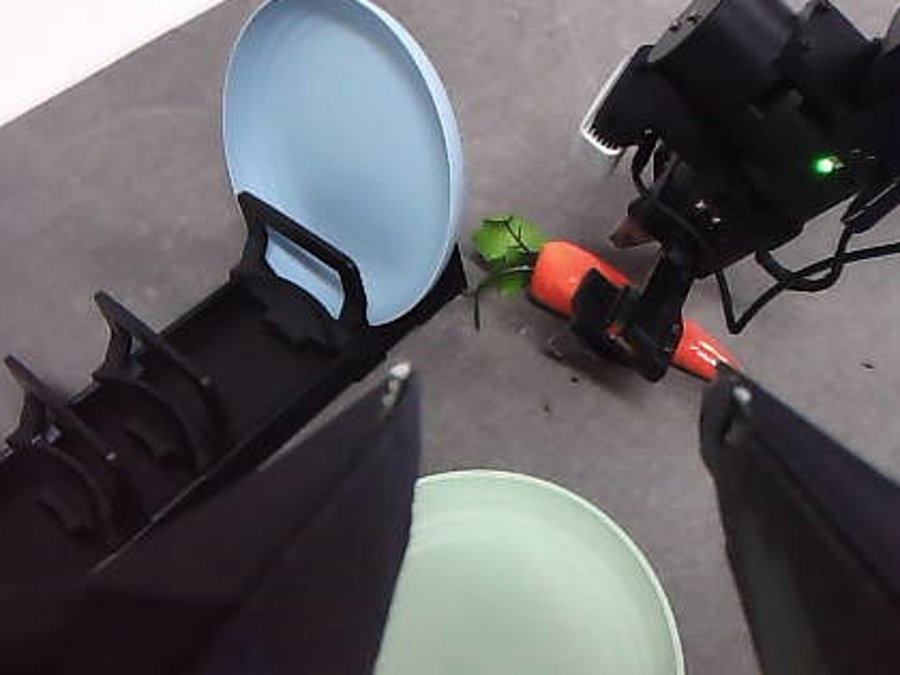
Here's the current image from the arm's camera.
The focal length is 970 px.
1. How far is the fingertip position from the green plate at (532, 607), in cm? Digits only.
37.2
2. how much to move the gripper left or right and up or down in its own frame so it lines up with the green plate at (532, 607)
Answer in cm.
left: 1.5, down: 27.3
